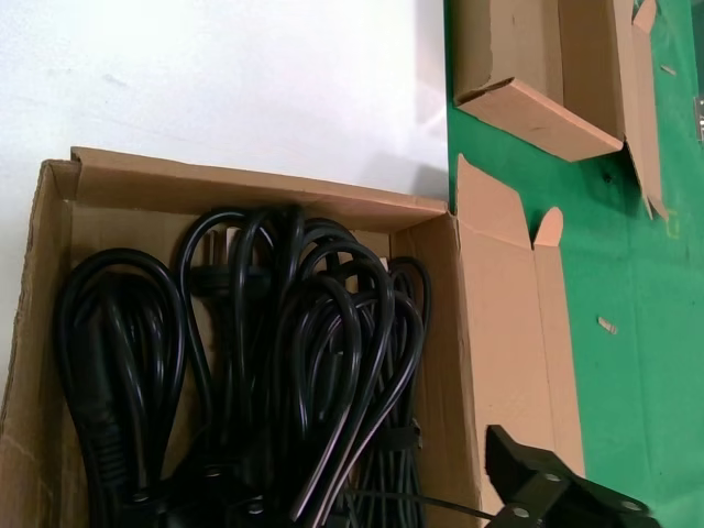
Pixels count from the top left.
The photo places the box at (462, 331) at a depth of 9.3 inches.
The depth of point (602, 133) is 14.8 inches.
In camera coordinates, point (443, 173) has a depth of 12.5 inches.
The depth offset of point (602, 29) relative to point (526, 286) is 2.5 inches.
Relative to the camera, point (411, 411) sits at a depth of 9.6 inches.
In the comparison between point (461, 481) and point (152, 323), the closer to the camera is point (152, 323).
